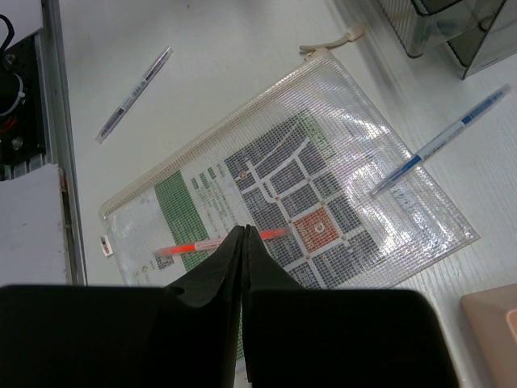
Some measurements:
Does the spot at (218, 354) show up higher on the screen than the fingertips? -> no
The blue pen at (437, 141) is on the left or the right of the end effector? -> right
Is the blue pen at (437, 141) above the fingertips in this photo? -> yes
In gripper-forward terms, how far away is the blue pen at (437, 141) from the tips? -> 0.136 meters
